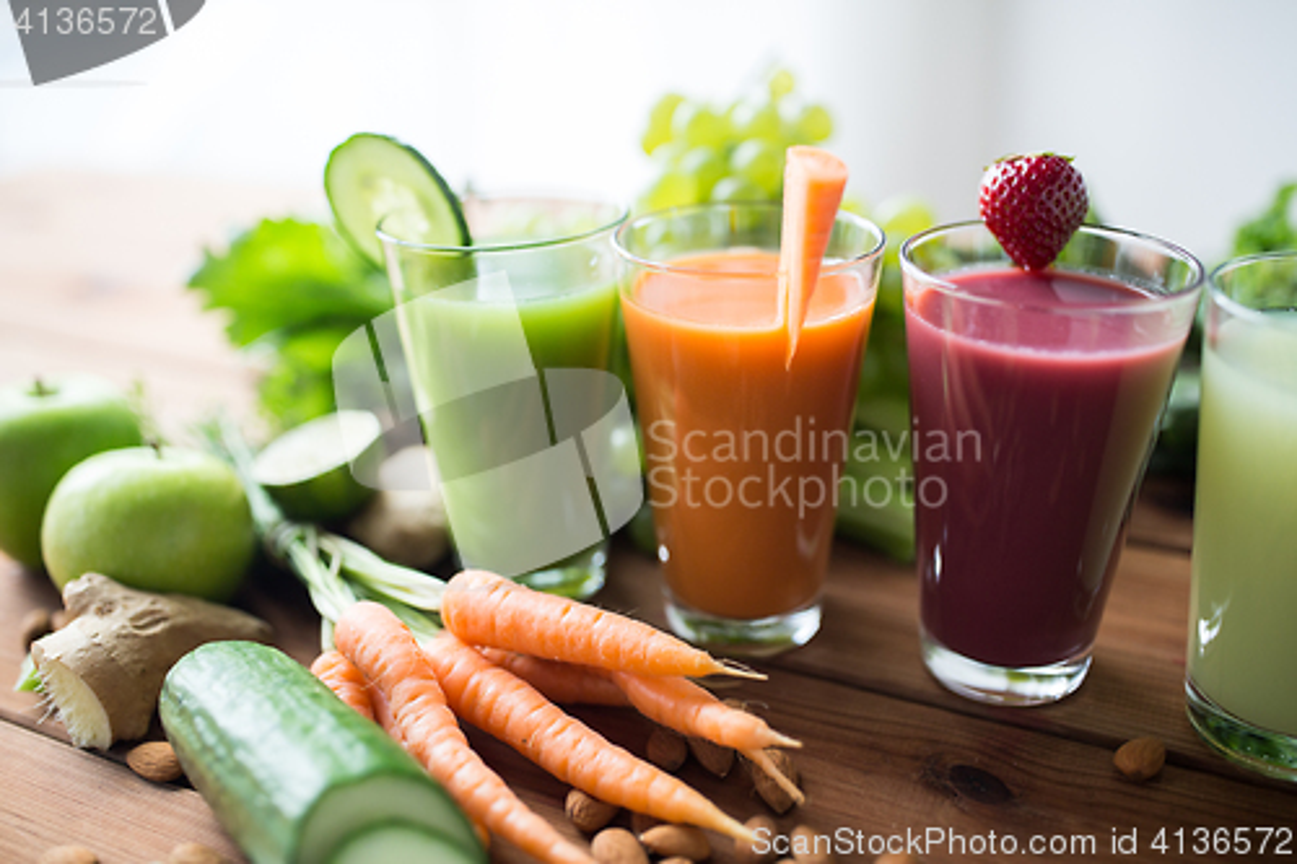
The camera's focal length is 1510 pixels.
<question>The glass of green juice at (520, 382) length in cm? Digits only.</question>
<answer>13.3</answer>
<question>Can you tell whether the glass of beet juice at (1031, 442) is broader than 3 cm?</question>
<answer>Yep</answer>
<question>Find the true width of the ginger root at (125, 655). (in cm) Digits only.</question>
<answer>4.7</answer>
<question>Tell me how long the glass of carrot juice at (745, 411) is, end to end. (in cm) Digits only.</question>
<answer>14.3</answer>
